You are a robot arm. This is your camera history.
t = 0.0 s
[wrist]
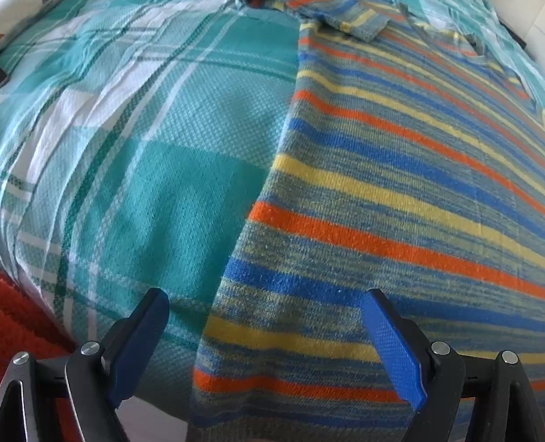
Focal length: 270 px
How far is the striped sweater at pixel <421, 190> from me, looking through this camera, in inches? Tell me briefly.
Close to 5.6 inches.
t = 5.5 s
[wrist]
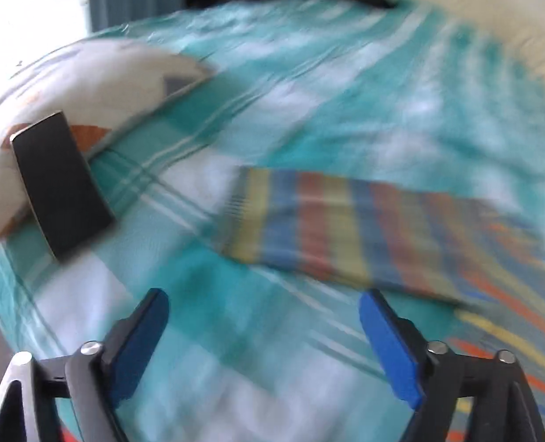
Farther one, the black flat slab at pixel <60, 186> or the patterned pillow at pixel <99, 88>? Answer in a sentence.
It's the patterned pillow.
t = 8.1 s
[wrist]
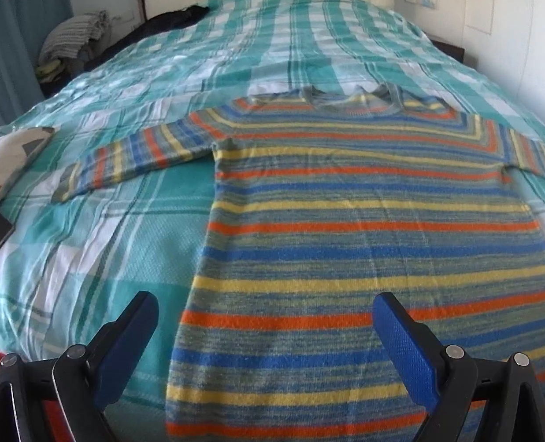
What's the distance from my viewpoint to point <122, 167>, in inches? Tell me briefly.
12.3 inches or so.
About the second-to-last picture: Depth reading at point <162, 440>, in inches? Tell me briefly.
4.8 inches.
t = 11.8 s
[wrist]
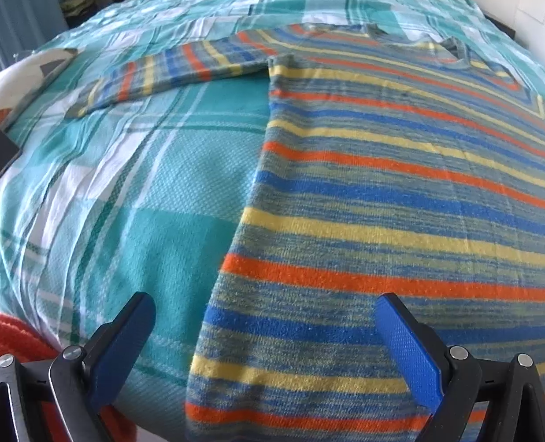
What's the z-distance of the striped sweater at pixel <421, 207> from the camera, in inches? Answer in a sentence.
The striped sweater at pixel <421, 207> sits about 5.9 inches away.
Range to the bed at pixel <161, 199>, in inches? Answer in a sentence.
The bed at pixel <161, 199> sits about 6.5 inches away.
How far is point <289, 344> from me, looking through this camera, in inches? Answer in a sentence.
I'd estimate 4.8 inches.
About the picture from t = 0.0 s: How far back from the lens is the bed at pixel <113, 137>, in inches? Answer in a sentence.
It's about 5.3 inches away.
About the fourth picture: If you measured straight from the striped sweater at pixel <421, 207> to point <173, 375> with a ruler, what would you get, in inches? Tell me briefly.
Around 6.8 inches.
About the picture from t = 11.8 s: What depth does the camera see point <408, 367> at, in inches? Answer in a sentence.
That's 3.0 inches.
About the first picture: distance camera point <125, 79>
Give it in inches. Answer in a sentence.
It's 6.1 inches away.
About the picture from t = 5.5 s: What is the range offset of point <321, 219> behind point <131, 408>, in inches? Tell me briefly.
About 4.4 inches.
